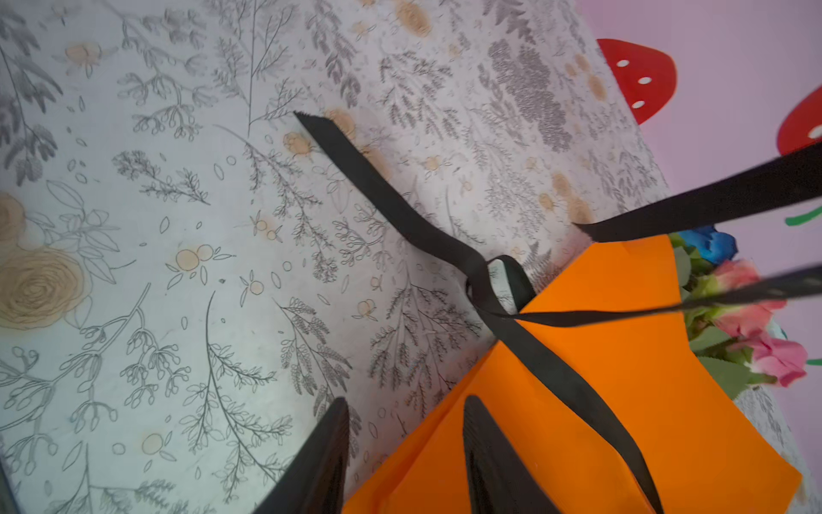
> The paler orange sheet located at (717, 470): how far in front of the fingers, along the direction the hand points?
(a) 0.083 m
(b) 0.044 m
a
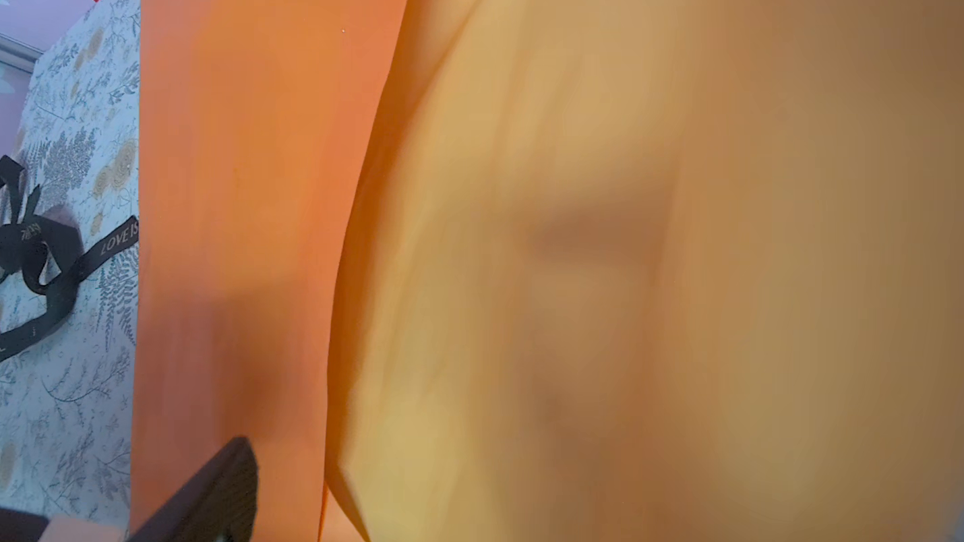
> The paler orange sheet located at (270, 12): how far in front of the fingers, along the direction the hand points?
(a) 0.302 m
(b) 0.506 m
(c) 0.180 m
c
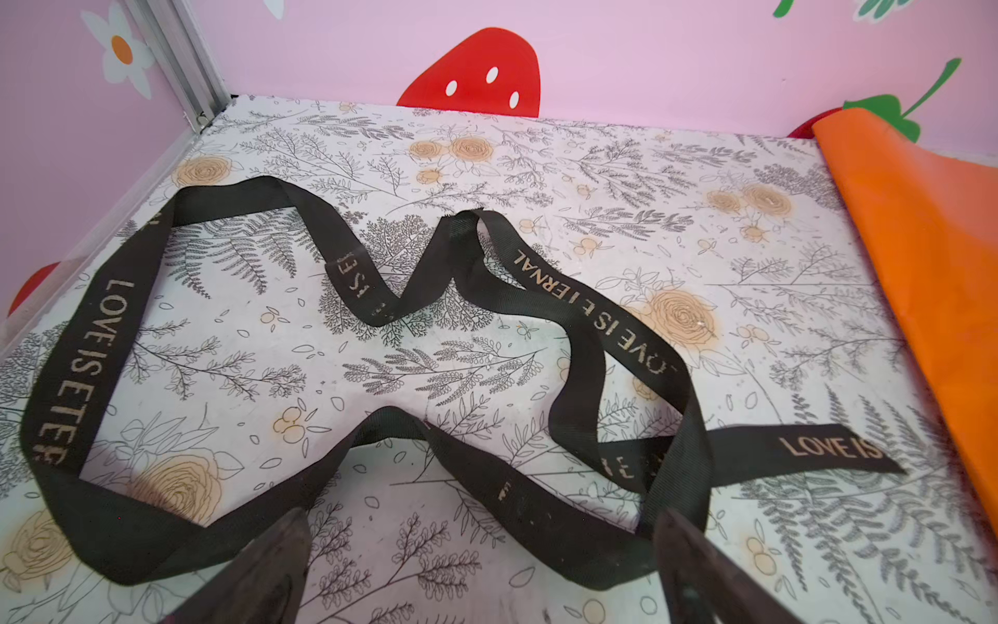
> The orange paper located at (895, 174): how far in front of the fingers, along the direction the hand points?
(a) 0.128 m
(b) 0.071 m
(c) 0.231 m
c
